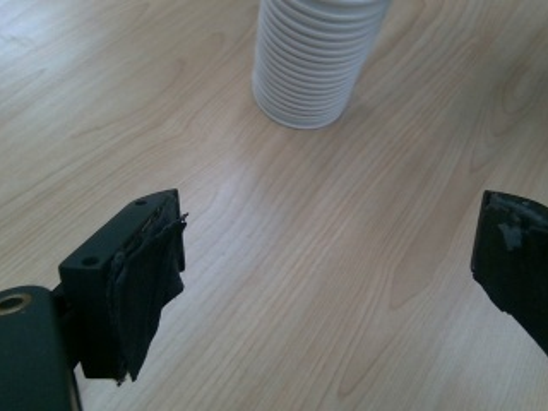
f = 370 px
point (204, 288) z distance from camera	21 cm
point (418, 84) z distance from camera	30 cm
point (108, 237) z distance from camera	7 cm
